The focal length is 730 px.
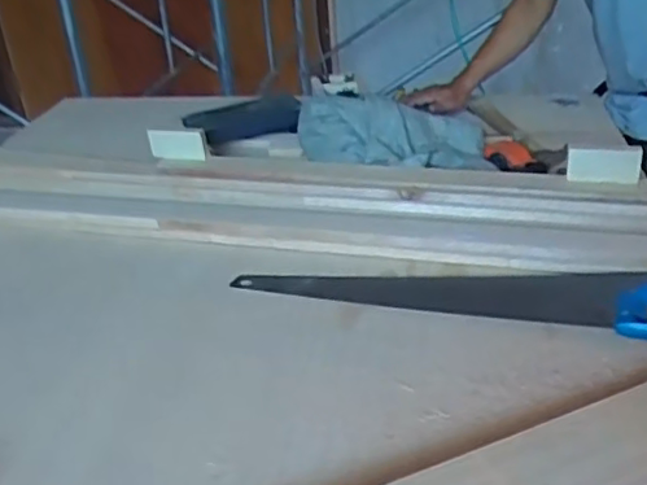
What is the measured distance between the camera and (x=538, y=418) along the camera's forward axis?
723 mm

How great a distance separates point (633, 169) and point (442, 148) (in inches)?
11.20

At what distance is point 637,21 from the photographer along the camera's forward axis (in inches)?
46.34

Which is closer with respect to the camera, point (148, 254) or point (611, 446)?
point (611, 446)

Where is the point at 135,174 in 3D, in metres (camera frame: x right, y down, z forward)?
(-0.314, -0.114, 1.234)

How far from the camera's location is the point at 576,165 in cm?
102.0

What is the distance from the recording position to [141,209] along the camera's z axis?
3.598 ft

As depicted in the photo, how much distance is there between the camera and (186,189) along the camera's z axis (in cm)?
113.9

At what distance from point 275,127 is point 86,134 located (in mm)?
397

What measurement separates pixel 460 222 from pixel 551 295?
18.1 cm

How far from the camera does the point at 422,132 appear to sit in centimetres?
114.2

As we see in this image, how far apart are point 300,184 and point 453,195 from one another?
0.764 feet

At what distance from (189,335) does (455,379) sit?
317 millimetres

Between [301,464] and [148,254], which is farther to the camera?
[148,254]

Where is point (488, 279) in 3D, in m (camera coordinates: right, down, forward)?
(0.210, 0.047, 0.918)

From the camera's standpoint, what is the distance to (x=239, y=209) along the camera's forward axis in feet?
3.525

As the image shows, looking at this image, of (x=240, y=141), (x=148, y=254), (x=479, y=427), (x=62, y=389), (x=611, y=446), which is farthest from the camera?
(x=240, y=141)

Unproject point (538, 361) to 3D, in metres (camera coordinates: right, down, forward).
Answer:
(0.231, 0.127, 0.770)

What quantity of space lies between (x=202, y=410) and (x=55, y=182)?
585 mm

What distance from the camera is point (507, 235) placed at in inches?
37.63

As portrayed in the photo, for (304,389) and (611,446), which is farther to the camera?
(304,389)

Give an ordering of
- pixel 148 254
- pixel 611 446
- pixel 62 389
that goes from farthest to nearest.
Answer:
pixel 148 254 → pixel 62 389 → pixel 611 446

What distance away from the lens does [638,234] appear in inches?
36.65
